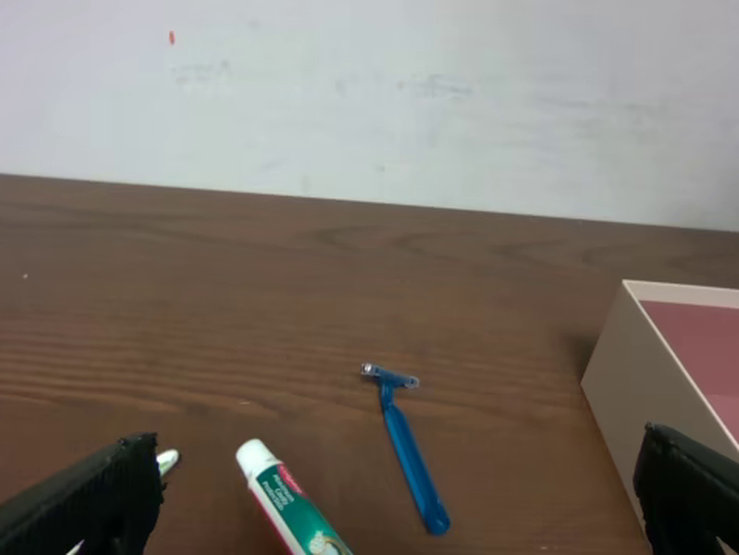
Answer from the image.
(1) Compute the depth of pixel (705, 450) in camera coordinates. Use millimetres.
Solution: Looks like 77 millimetres.
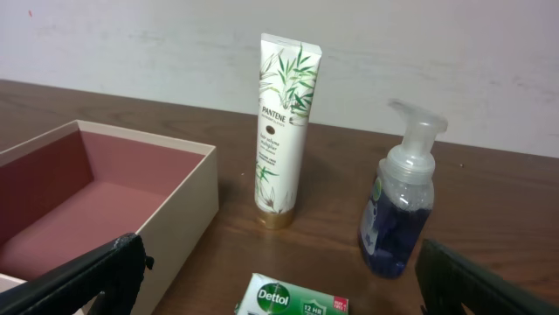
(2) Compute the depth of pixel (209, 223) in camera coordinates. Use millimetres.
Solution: Looks like 338 millimetres.
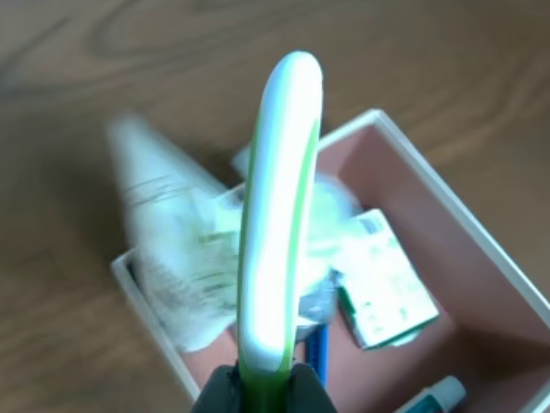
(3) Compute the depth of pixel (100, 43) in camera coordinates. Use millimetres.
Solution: Looks like 429 millimetres.
